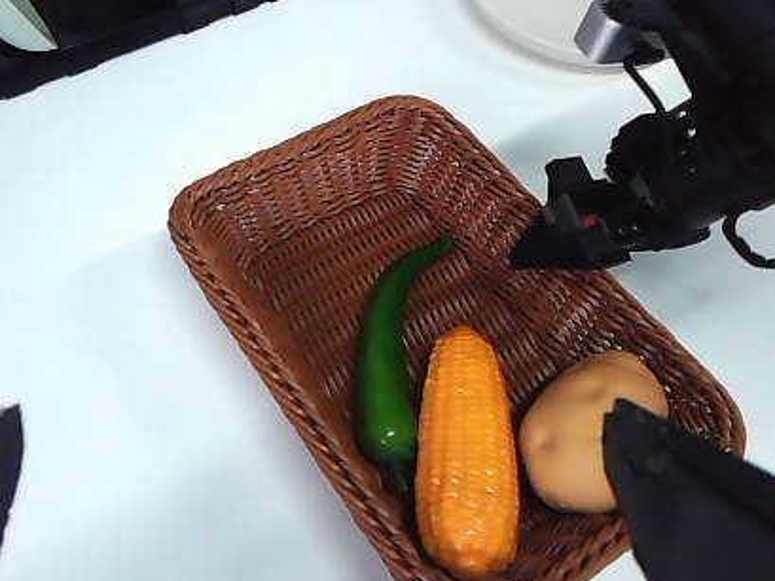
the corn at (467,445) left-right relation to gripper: Right
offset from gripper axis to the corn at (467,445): Right 7 centimetres and down 16 centimetres
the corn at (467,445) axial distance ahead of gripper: 25 centimetres
